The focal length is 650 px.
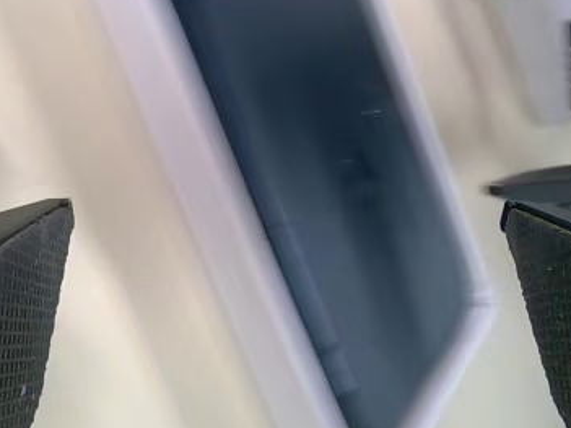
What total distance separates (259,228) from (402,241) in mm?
66

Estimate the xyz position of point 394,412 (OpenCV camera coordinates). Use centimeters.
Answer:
(2.8, 5.1, 17.3)

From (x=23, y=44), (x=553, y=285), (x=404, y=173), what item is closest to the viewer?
(x=553, y=285)

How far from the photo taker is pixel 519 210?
0.106 metres

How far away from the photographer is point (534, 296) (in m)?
0.101

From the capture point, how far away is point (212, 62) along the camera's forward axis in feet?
0.457

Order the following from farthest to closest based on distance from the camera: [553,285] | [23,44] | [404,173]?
[404,173] > [23,44] > [553,285]

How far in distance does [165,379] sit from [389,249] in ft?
0.253

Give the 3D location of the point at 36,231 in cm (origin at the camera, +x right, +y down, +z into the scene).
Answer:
(-3.4, 0.3, 8.6)

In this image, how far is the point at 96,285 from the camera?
130 millimetres

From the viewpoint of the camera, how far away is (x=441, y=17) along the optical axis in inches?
11.89

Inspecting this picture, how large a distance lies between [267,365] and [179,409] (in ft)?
0.077

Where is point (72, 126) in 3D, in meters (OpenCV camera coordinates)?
(-0.045, -0.018, 0.131)

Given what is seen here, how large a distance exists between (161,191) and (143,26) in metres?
0.038

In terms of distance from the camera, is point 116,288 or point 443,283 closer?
point 116,288

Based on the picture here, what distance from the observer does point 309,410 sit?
5.96 inches

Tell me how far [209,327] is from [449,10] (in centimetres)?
22.4

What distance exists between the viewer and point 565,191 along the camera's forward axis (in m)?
0.215

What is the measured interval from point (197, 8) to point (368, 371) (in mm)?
98

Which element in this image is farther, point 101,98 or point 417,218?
point 417,218

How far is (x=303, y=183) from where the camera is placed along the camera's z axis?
159mm

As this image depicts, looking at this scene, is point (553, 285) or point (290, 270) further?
point (290, 270)

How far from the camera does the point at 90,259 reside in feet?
0.426
